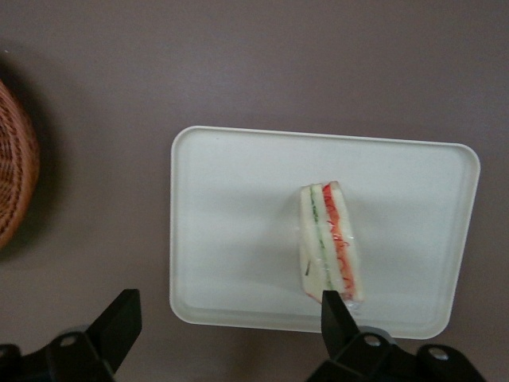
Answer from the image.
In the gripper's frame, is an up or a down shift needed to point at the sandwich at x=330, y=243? Move the gripper down.
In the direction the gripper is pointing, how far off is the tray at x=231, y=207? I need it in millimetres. 239 mm.
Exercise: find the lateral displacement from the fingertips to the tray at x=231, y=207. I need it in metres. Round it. About 0.02 m to the left.
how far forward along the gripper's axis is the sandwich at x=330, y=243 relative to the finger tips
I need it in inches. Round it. The sandwich at x=330, y=243 is 7 in ahead.
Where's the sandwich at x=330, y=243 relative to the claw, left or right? Right, as far as I can tell.
